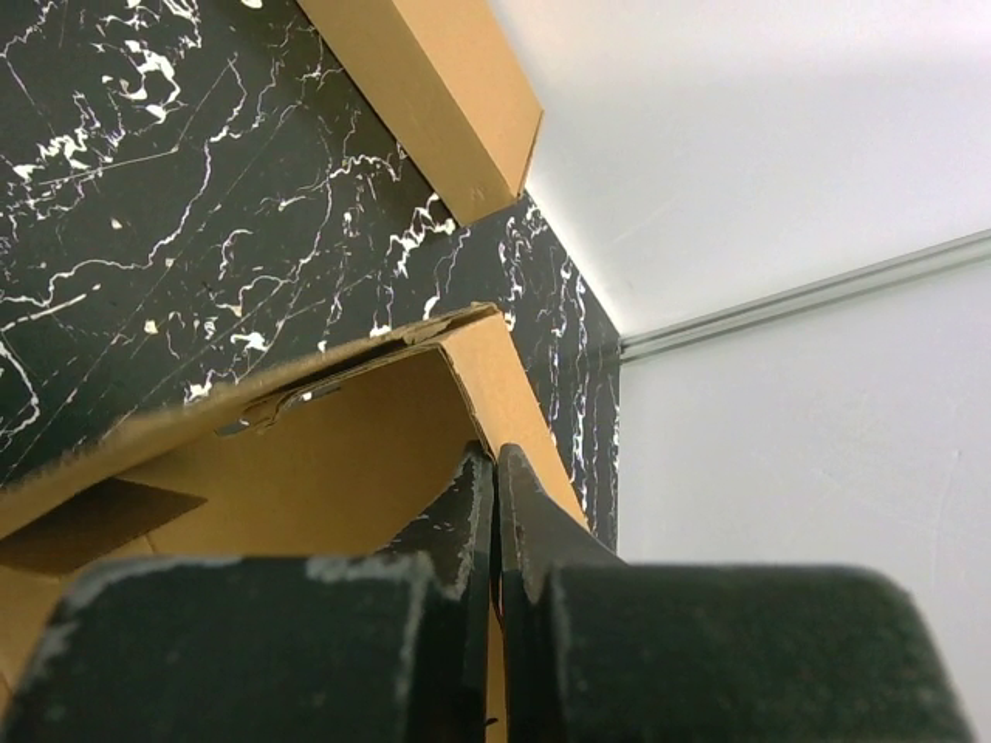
<question>the made-up cardboard box @ (431, 62) less than 60 cm from the end effector fingertips
True or false?</question>
<answer>True.</answer>
